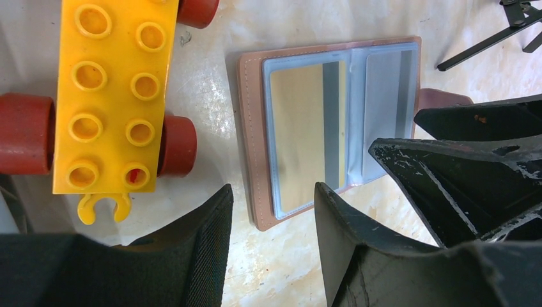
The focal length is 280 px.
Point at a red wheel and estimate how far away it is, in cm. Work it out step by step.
Position in the image: (27, 110)
Opposite edges: (27, 94), (27, 174)
Size in the image = 174 - 94 = 80 px
Physical size: about 2.5 cm
Distance from the camera = focal length * physical size / size in the image = 280 * 2.5 / 80 = 8.8 cm
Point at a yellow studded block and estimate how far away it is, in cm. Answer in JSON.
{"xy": [117, 32], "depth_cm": 8.6}
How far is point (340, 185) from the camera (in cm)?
19.6
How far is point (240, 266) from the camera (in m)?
0.177
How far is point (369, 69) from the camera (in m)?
0.182
